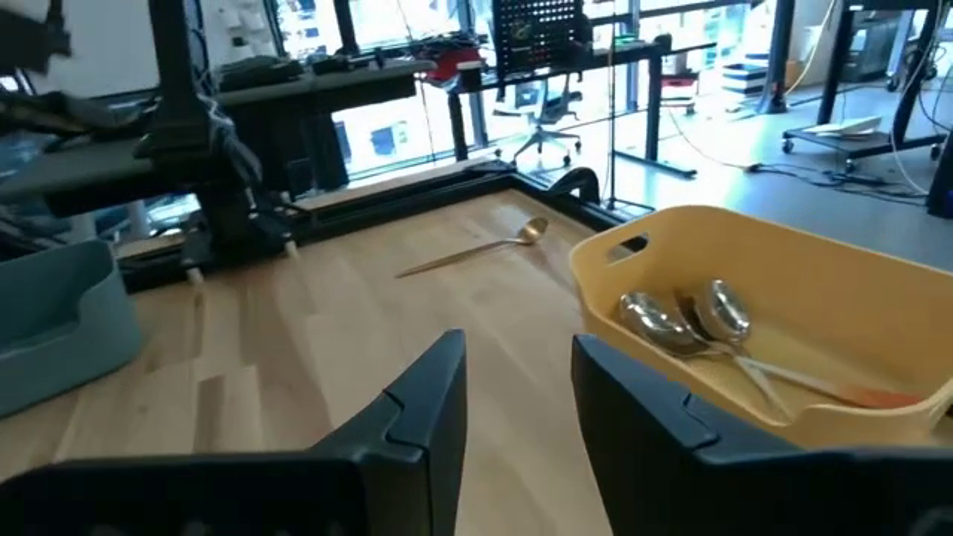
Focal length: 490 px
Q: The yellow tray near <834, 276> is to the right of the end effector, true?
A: yep
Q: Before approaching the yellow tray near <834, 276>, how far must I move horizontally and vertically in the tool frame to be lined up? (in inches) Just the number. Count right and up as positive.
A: (8.4, -2.2)
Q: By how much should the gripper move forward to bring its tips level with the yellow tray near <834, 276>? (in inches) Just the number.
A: 7.5
